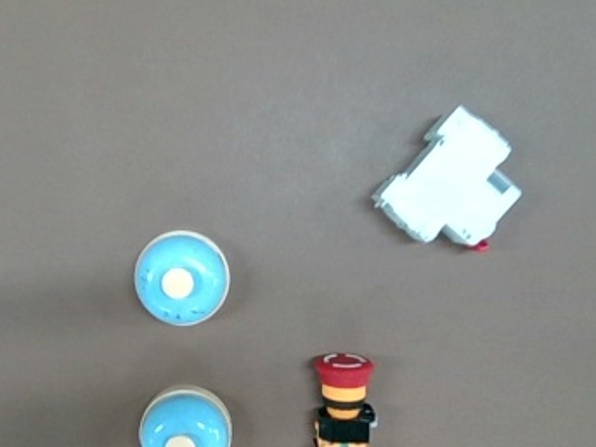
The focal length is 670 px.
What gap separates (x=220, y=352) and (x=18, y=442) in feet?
0.525

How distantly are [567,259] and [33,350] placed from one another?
37.0cm

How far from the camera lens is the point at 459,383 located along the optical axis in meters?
0.467

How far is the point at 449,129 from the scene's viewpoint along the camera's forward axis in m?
0.427

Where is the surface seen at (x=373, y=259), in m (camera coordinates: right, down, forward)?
(0.050, 0.025, 0.461)

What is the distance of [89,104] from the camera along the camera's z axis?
1.460ft

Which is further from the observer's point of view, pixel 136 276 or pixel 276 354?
pixel 276 354

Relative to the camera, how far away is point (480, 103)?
463 mm

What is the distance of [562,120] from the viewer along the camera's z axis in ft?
1.530

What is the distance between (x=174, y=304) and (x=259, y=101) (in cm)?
14.6

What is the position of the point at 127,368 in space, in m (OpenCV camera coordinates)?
(-0.119, 0.101, 0.452)

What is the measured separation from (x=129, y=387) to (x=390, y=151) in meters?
0.240

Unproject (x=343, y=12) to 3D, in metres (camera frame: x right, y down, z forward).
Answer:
(0.028, -0.136, 0.455)

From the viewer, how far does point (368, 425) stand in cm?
43.5

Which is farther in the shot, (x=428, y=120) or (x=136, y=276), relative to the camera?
(x=428, y=120)

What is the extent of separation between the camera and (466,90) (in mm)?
462

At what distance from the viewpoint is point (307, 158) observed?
0.456 m

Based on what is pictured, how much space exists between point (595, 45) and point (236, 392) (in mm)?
328

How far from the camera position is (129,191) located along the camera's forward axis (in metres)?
0.449

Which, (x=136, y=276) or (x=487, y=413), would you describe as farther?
(x=487, y=413)

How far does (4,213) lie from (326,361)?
0.241 m
